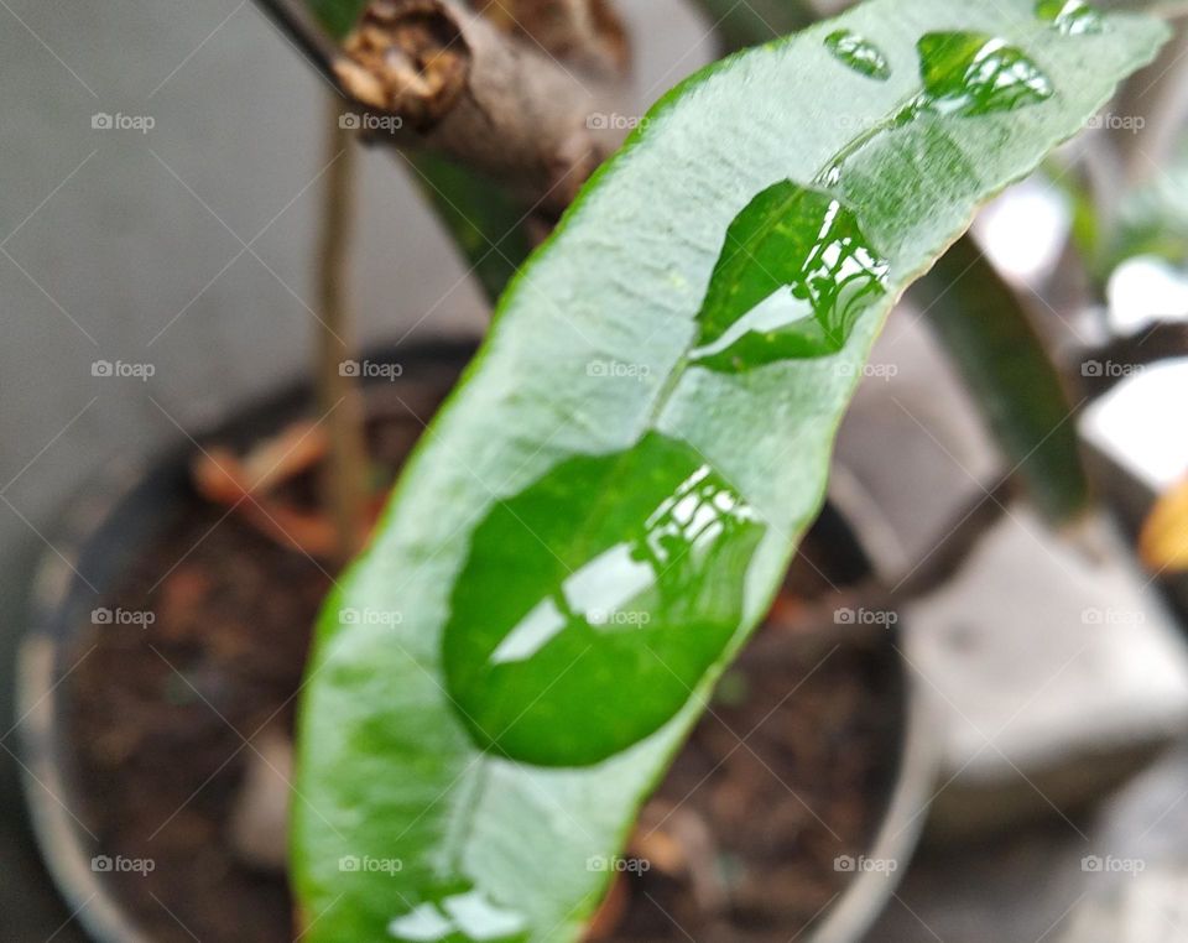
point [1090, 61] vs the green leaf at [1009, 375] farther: the green leaf at [1009, 375]
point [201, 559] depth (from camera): 27 centimeters
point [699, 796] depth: 26 centimeters
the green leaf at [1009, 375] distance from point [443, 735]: 9 centimeters
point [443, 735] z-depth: 13 centimeters
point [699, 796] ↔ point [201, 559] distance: 10 centimeters
